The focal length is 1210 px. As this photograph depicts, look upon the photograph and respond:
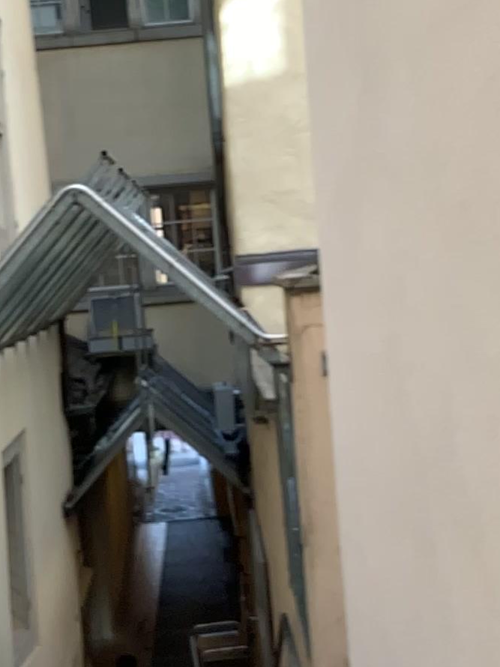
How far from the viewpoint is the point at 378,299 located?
2634 mm

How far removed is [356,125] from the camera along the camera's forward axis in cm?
275

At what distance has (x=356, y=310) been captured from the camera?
2951 millimetres

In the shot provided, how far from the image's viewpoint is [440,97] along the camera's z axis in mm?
1897

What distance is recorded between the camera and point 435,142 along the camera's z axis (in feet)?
6.45

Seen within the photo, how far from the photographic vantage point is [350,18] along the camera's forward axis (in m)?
2.75
